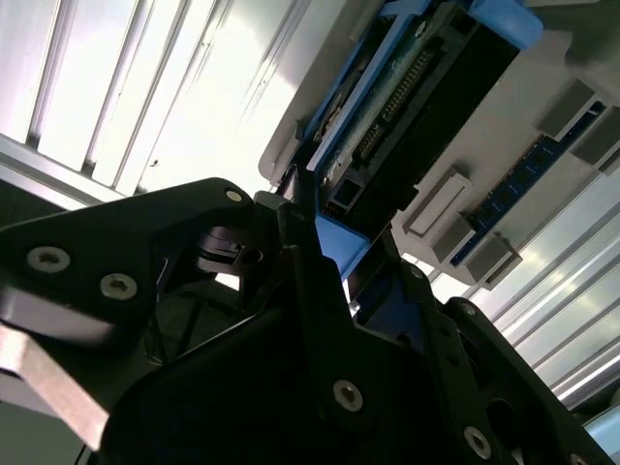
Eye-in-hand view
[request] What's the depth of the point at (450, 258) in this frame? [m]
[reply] 0.281
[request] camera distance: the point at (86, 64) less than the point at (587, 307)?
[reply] yes
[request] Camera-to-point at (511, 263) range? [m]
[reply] 0.283
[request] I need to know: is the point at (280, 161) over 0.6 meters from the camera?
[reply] no
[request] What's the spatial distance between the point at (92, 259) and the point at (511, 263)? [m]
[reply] 0.287
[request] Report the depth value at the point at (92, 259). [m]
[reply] 0.068
